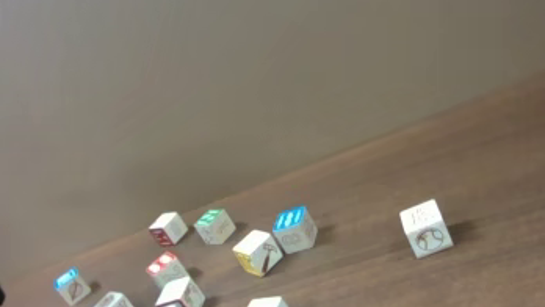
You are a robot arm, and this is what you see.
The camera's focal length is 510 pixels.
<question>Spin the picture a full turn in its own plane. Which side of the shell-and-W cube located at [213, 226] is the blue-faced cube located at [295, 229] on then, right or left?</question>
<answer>right</answer>
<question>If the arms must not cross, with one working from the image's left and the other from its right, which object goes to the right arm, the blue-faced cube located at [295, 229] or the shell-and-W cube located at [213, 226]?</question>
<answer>the blue-faced cube</answer>
